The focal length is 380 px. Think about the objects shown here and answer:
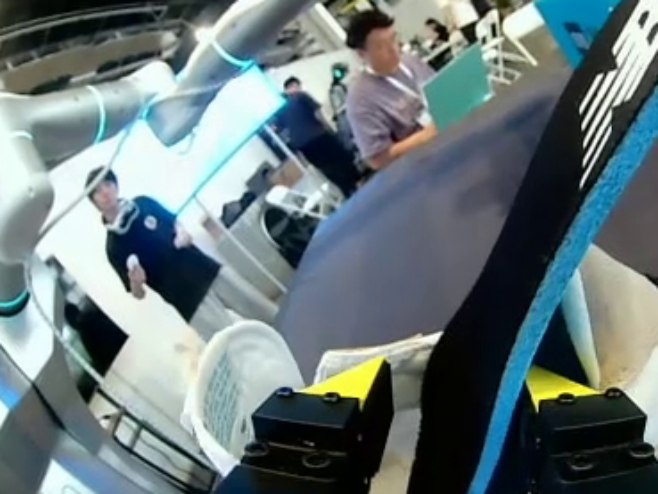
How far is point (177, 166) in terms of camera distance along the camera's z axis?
227.1cm

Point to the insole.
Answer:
[587,179]

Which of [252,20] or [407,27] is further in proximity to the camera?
[407,27]

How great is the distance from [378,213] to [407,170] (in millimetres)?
134

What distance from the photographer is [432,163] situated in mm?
635

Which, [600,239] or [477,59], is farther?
[477,59]

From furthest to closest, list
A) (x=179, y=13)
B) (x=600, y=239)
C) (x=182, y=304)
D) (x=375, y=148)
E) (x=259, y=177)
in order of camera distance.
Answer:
(x=179, y=13) → (x=259, y=177) → (x=182, y=304) → (x=375, y=148) → (x=600, y=239)

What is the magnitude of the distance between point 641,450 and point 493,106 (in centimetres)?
69.8

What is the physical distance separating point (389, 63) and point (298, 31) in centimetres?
543.1

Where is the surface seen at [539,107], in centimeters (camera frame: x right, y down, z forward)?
(29.7, -20.6, 45.8)

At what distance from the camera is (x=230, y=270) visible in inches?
86.31

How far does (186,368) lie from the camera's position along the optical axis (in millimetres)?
2583

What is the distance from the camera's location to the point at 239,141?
2.230m

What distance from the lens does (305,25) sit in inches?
231.66

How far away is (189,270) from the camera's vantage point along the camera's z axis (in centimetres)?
197.2

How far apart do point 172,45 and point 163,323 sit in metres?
5.386

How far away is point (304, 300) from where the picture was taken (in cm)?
62.0

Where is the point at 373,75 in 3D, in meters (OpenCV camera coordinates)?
(0.164, -0.756, 1.545)
